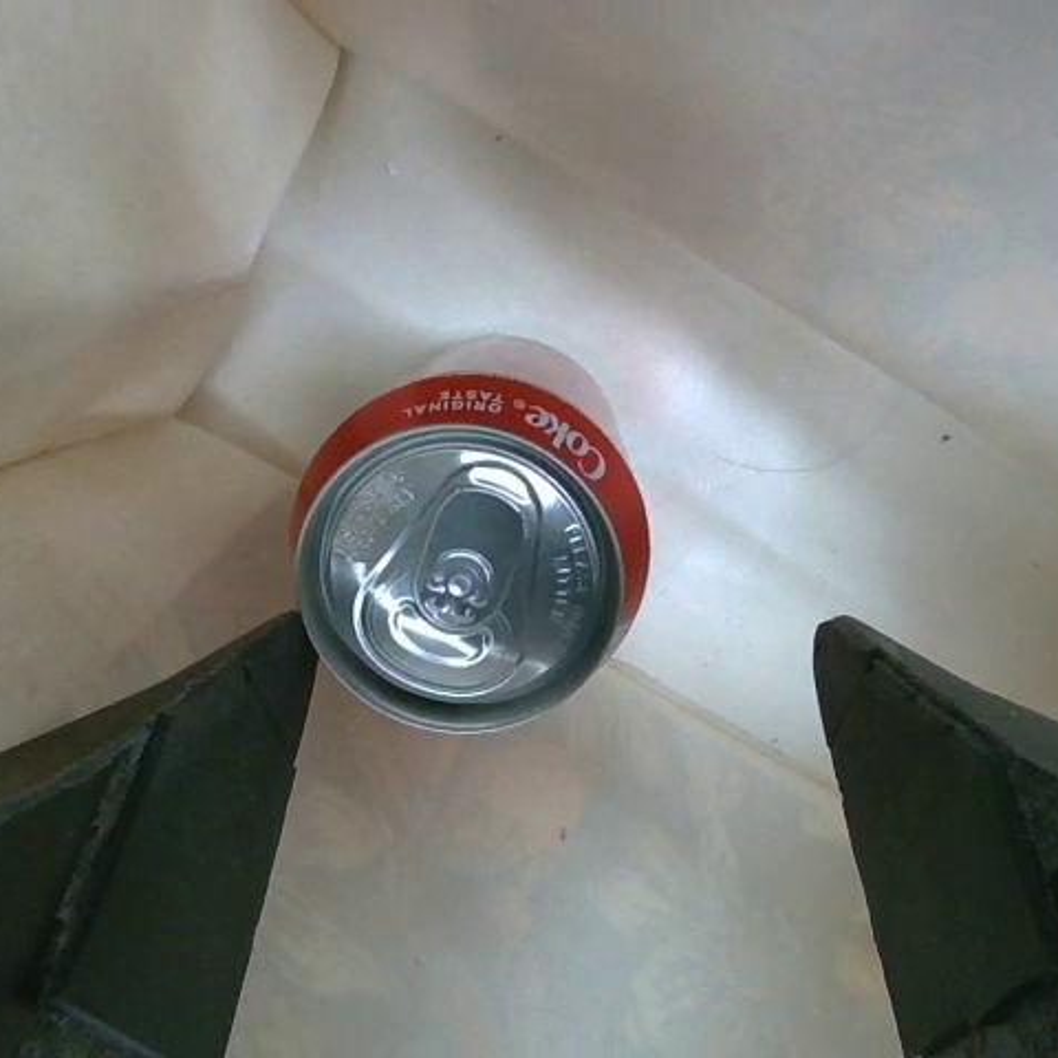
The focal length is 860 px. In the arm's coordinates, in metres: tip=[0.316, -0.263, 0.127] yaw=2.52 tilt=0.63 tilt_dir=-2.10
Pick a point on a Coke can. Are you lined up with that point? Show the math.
Coke can: pixel (472, 569)
Where the gripper would land if it went straight down: (565, 641)
Gap right in the image ≈ -0.012 m
Gap up in the image ≈ 0.017 m
Image right, in the arm's axes = (cos(yaw), sin(yaw)) = (cos(2.52), sin(2.52)) = (-0.813, 0.582)
Image up, in the arm's axes = (-sin(yaw), cos(yaw)) = (-0.582, -0.813)
Move = gap right × image right + gap up × image up = -0.012 × (-0.813, 0.582) + 0.017 × (-0.582, -0.813) = (0.000, -0.021) m
New position = tip + move = (0.316, -0.263) + (0.000, -0.021) = (0.316, -0.284) m
Distance to move = √(0.000² + (-0.021)²) = 0.021 m
Lined up (within 0.02 m)? 0.021 ≥ 0.02, so no
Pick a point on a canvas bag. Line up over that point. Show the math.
Canvas bag: pixel (902, 199)
Where the gripper would land if it went straight down: (565, 641)
Gap right in the image ≈ 0.063 m
Gap up in the image ≈ 0.076 m
Image right, in the arm's axes = (cos(yaw), sin(yaw)) = (cos(2.52), sin(2.52)) = (-0.813, 0.582)
Image up, in the arm's axes = (-sin(yaw), cos(yaw)) = (-0.582, -0.813)
Move = gap right × image right + gap up × image up = 0.063 × (-0.813, 0.582) + 0.076 × (-0.582, -0.813) = (-0.095, -0.025) m
New position = tip + move = (0.316, -0.263) + (-0.095, -0.025) = (0.221, -0.288) m
Distance to move = √((-0.095)² + (-0.025)²) = 0.098 m
Already lined up (within 0.02 m)? 0.098 ≥ 0.02, so no
